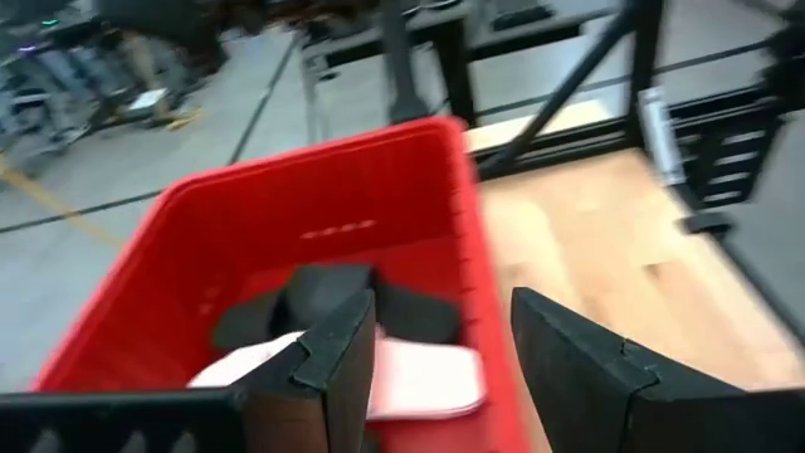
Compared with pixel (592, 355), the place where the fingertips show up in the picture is higher.
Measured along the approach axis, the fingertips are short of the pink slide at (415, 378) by 10.8 inches.
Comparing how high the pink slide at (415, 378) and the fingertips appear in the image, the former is lower.
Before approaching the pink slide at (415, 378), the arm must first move 0.0 inches left and 10.0 inches down.
